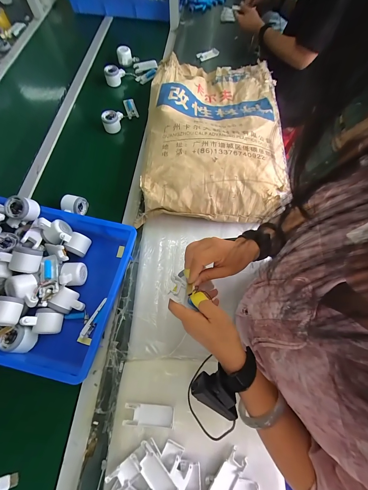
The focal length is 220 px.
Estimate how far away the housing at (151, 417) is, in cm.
45.8
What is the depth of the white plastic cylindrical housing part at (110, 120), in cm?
78.8
